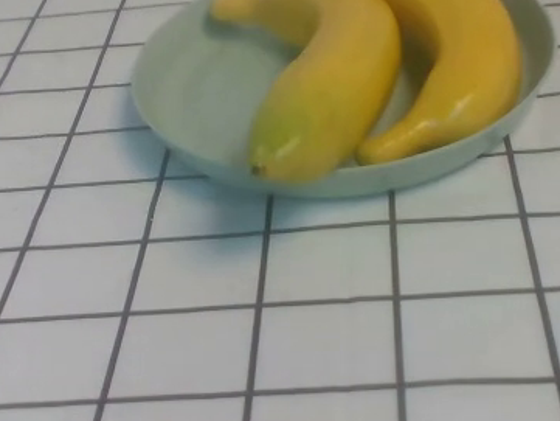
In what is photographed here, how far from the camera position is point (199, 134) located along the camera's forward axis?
466mm

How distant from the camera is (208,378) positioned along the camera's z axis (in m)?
0.337

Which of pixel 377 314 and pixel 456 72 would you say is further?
pixel 456 72

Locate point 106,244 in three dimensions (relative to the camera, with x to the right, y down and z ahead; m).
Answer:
(-0.075, 0.015, 0.410)

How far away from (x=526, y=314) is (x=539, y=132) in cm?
12.2

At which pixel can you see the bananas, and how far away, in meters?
(332, 72), 0.407 meters

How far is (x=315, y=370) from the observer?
0.332 meters

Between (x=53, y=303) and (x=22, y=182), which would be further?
(x=22, y=182)

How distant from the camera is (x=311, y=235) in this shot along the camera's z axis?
15.54 inches

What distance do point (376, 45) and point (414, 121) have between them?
0.165 ft

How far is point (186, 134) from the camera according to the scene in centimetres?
46.7

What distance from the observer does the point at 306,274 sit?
375mm

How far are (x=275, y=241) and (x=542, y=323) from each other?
0.117m

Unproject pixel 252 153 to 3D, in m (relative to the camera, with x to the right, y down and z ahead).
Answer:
(-0.011, -0.023, 0.373)

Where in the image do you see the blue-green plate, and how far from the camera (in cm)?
[183, 87], 50.6 cm

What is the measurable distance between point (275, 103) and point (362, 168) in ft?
0.148

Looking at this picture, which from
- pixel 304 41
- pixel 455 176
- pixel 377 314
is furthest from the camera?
pixel 304 41

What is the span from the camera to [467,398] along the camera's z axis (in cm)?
31.2

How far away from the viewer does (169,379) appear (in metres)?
0.339
